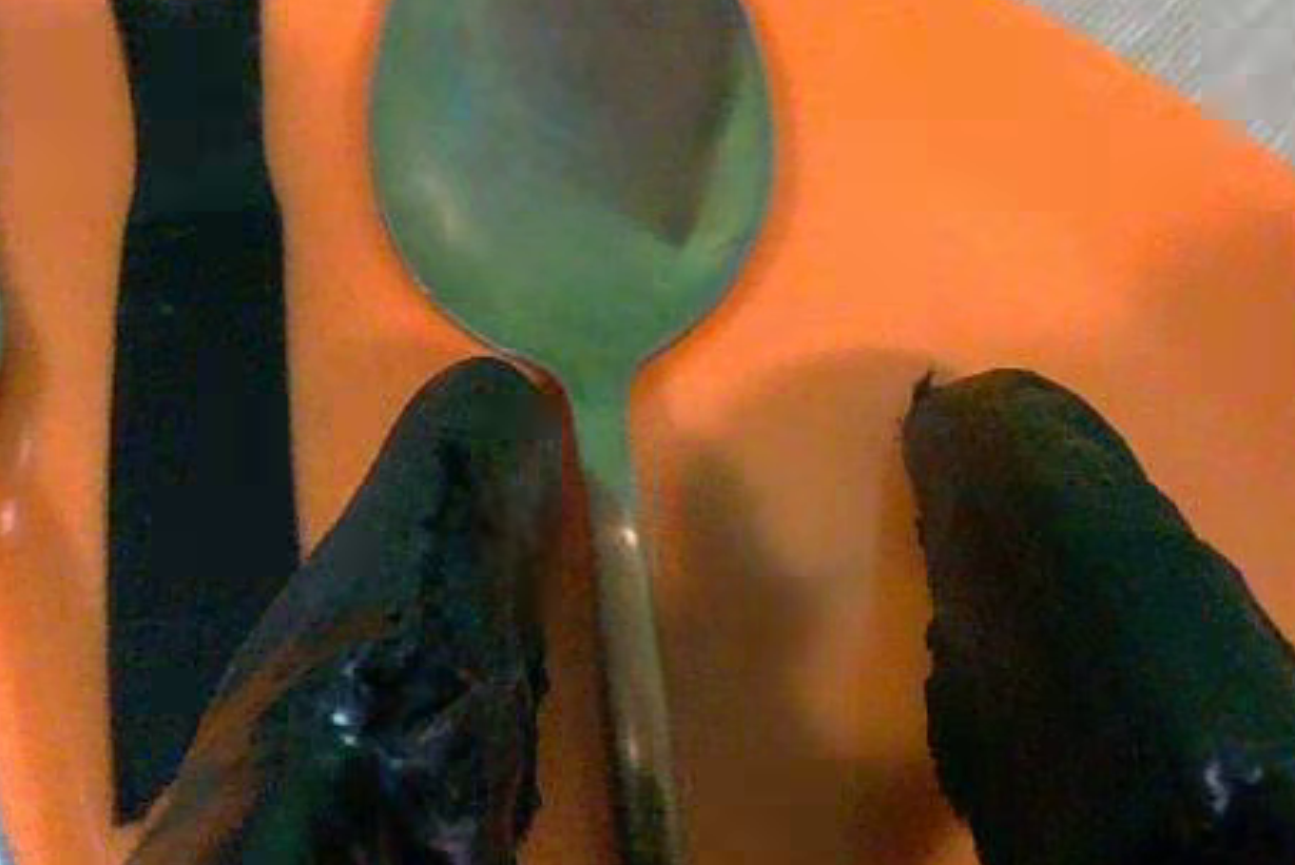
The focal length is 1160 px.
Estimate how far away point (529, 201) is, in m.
0.114
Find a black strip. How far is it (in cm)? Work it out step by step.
Pixel: (195, 381)
Edge pixels: (112, 395), (289, 395)
Span in pixels = 289 - 112 = 177 px
Actual span ≈ 1.6 cm
Distance from the camera = focal length · actual span / span in pixels = 1160 · 1.6 / 177 = 10.5 cm
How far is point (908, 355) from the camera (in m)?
0.112
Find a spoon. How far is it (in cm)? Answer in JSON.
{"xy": [566, 147], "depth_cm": 11.5}
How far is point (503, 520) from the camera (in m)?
0.081
